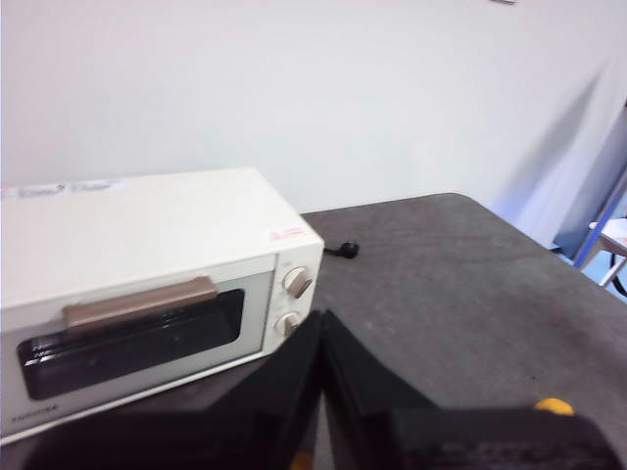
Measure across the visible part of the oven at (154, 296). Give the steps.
Physical size ≈ 26.3 cm
Endpoints: (135, 178), (169, 387)
Size in the image = √((169 − 135)² + (387 − 178)²) = 212 px
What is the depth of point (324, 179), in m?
0.980
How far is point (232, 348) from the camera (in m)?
0.566
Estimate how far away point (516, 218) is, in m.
1.532
